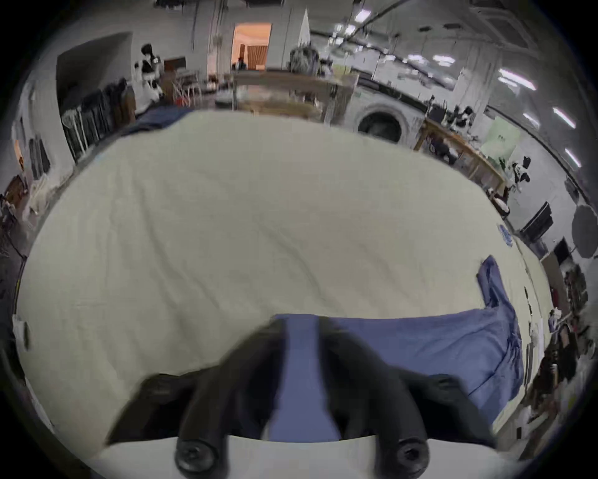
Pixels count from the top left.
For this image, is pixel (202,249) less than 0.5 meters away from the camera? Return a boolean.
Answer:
True
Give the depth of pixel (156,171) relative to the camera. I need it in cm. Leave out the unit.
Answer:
28.0
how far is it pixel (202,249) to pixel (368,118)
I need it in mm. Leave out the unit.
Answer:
1342
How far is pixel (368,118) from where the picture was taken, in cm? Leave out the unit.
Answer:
101.1
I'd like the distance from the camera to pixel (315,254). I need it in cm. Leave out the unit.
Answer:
23.9
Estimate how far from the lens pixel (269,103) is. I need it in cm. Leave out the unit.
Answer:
122.2
